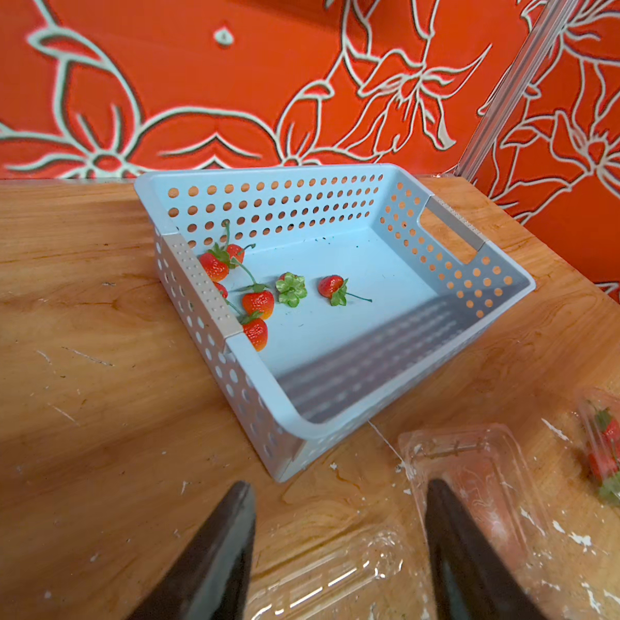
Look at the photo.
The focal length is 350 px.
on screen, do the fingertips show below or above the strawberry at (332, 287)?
Below.
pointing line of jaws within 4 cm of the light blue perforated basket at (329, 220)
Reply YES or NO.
YES.
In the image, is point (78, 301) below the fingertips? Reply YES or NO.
NO.
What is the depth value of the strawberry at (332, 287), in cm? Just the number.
33.1
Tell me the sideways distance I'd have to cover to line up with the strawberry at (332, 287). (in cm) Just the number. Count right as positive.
-0.7
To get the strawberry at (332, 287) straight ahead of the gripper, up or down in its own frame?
down
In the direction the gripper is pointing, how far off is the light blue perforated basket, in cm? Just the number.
32.4
